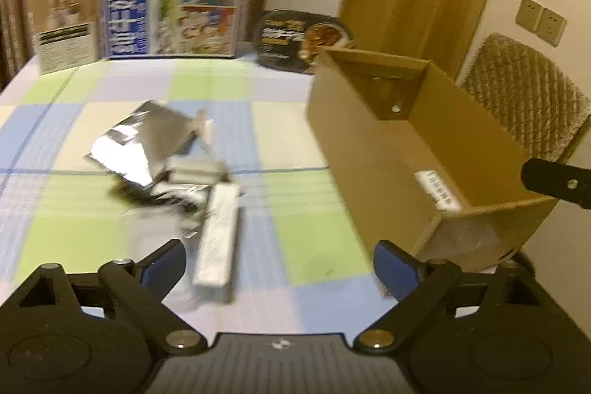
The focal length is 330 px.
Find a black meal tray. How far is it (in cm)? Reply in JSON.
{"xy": [303, 37], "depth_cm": 64.3}
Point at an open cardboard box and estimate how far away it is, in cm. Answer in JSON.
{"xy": [358, 130], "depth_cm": 36.0}
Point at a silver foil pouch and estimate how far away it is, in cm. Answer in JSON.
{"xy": [141, 144], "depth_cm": 35.1}
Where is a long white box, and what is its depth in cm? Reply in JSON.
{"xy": [218, 237], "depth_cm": 29.8}
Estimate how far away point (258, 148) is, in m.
0.473
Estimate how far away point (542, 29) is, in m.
0.641
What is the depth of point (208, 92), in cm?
56.6
